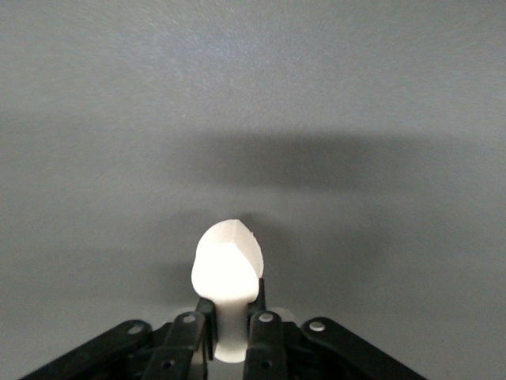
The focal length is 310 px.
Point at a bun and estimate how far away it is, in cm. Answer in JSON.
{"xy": [228, 273], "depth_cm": 13.3}
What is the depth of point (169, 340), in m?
0.10
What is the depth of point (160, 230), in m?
0.18
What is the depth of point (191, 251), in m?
0.18
